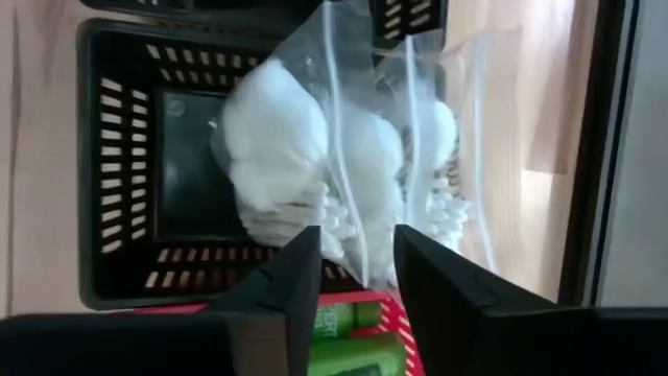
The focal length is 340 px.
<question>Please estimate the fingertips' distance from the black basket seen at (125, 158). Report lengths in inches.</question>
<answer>That's about 4.6 in.</answer>
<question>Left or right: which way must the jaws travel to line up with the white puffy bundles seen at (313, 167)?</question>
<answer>Confirmed: left.</answer>
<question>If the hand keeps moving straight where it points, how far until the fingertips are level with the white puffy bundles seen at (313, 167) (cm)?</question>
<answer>3.3 cm more.</answer>
